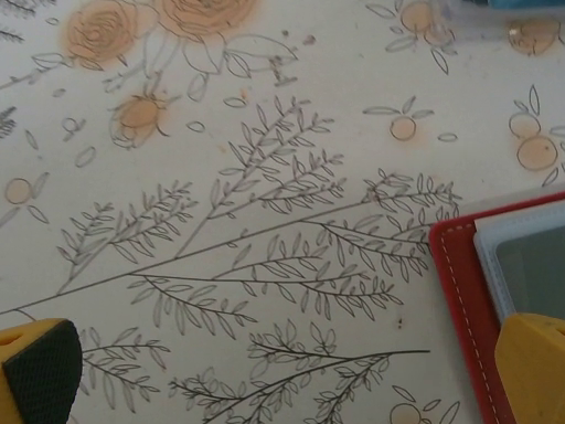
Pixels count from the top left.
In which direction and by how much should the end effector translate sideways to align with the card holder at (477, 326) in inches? right 2.2 inches
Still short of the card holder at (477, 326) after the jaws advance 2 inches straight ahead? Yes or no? no
